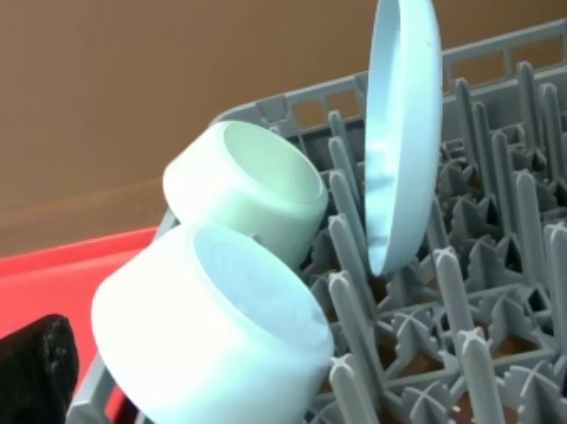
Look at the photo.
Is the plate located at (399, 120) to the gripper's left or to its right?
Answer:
I'd say right.
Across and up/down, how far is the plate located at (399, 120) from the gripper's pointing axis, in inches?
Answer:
Go 1.1 inches to the right and 1.0 inches down.
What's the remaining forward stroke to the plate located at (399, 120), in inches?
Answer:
Approximately 6.7 inches.
